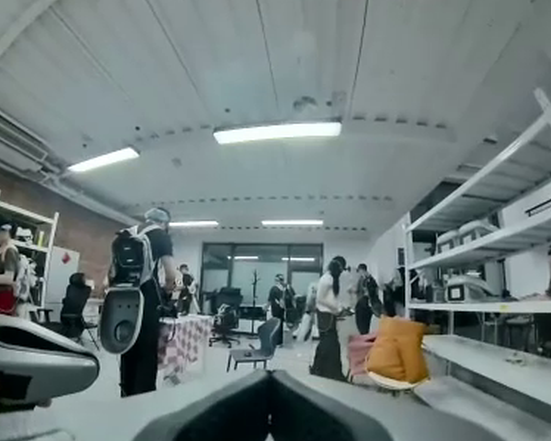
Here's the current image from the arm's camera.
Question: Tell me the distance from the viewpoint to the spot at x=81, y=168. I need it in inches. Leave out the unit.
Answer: 96

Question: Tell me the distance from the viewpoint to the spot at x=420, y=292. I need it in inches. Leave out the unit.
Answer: 187

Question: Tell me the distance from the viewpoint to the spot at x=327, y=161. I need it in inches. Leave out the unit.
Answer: 122

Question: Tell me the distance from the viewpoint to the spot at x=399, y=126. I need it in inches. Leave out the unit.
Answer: 88

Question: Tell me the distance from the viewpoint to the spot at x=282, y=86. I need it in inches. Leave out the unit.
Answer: 79

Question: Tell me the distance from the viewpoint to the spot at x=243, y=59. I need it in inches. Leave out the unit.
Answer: 68

